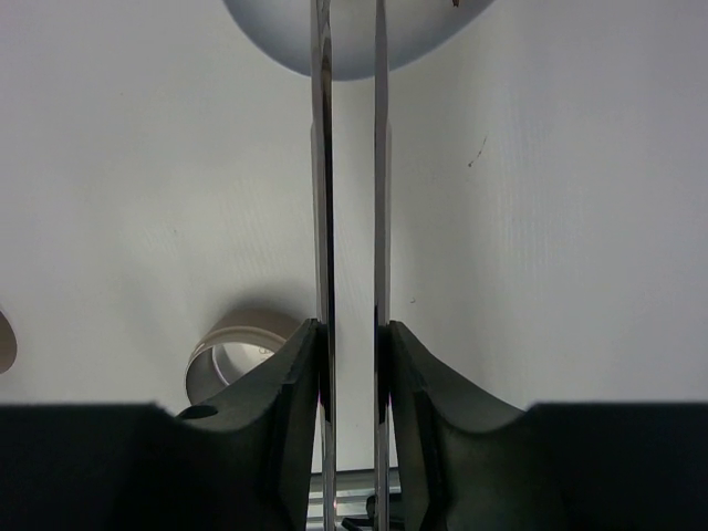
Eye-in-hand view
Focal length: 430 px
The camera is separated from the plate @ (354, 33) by 284 mm.
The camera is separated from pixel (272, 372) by 95 mm.
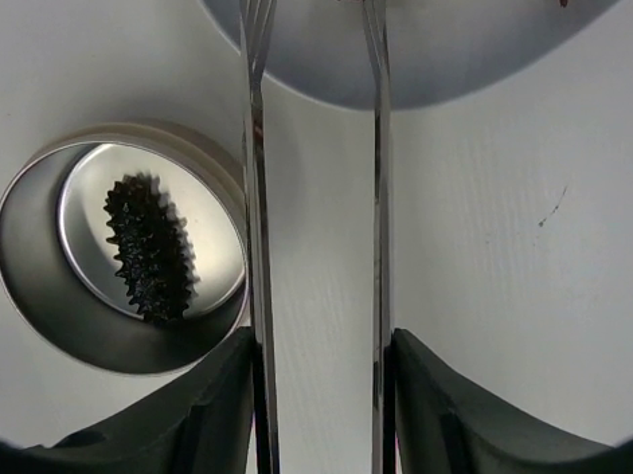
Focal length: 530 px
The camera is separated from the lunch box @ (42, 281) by 249 mm.
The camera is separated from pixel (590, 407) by 305 mm.
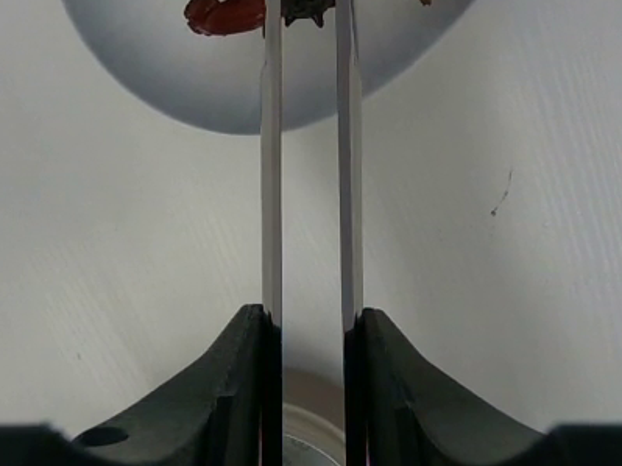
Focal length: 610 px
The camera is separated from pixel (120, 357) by 355 mm.
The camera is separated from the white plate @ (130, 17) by 269 mm.
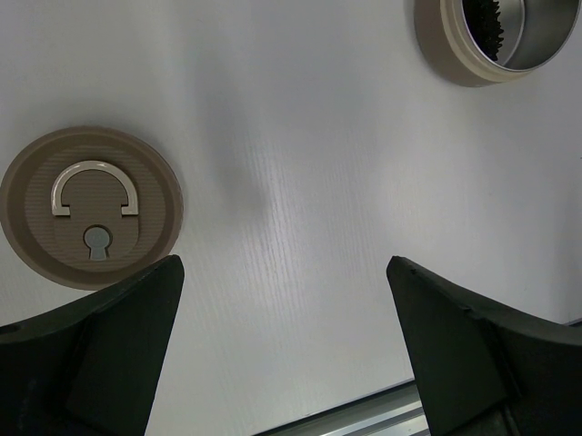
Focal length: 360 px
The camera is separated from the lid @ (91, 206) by 242 mm.
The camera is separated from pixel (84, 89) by 244 mm.
